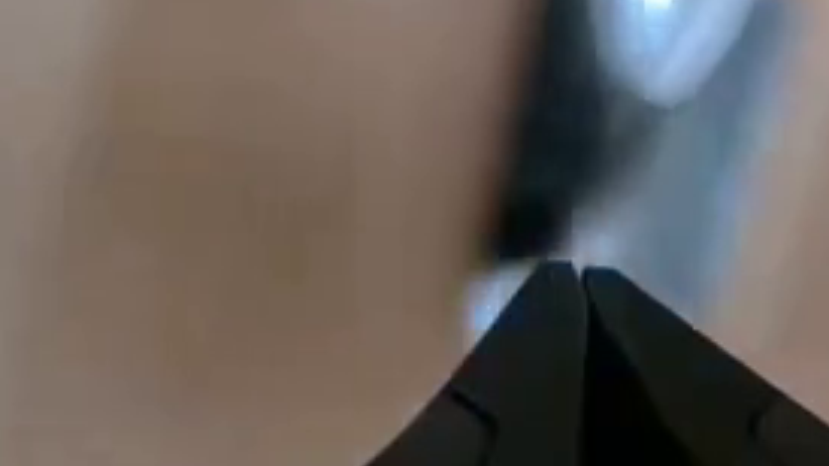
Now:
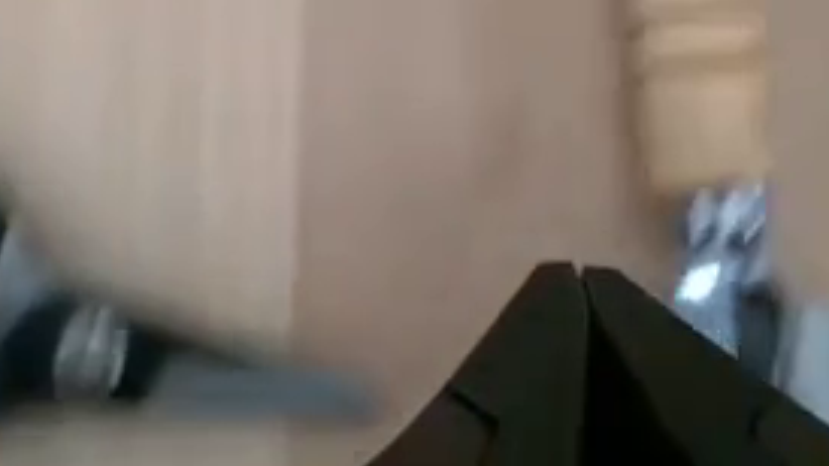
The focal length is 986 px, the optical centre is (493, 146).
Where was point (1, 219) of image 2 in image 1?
out of view
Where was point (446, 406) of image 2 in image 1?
on the gripper
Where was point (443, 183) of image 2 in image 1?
out of view
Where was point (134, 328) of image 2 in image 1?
out of view
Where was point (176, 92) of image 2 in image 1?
out of view
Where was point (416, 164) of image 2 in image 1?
out of view
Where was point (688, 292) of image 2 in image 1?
out of view
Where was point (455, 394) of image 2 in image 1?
on the gripper
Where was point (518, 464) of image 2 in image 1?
on the gripper
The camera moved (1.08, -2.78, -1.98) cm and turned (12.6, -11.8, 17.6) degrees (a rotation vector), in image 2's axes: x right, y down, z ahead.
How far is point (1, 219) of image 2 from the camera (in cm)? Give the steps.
In image 1: out of view, so can't triangulate
Depth by eye ≈ 12.7 cm
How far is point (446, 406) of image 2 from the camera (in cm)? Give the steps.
In image 1: it moves with the camera, so can't triangulate
Depth by eye ≈ 7.2 cm
